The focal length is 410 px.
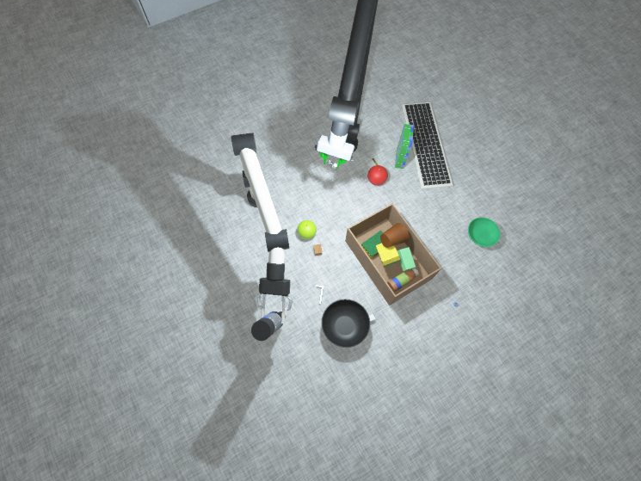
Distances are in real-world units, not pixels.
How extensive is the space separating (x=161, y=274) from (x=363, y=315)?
76.2 centimetres

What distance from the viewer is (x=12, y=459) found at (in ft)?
4.262

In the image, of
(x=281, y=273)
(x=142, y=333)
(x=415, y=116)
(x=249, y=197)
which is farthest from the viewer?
(x=415, y=116)

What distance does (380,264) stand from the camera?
1.572m

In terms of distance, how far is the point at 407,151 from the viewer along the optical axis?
64.38 inches

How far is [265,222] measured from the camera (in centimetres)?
128.8

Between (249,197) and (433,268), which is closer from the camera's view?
(433,268)

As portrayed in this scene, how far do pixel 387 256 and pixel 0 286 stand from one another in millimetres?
1410

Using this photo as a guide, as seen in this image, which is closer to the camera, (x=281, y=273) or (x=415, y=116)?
(x=281, y=273)

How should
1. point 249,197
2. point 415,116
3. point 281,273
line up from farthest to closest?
point 415,116 → point 249,197 → point 281,273

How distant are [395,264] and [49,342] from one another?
1260mm

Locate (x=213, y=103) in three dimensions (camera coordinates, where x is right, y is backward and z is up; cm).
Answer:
(-47.5, -186.4, 61.0)

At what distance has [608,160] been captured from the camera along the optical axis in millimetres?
1780

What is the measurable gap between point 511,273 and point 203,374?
1.184 meters

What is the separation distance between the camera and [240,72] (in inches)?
76.27

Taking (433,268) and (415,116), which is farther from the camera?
(415,116)

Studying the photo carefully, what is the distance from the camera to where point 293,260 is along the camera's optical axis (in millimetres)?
1576

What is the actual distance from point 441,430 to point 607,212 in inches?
43.96

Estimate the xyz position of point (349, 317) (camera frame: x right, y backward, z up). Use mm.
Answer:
(106, -1489, -276)

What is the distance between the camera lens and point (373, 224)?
161.5 centimetres

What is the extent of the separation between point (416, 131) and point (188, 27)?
4.008 ft

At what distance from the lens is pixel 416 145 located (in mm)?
1772

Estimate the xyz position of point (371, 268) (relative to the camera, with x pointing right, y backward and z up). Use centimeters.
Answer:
(18.3, -148.6, -10.2)
